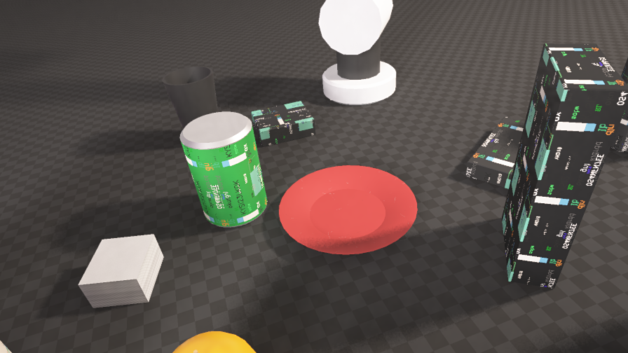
more distant of the box at (559, 158) / the can at (225, 168): the can
the spot at pixel (607, 222) distance to camera: 0.406 m
the box at (559, 158) to the can at (225, 168) straight line: 0.285 m
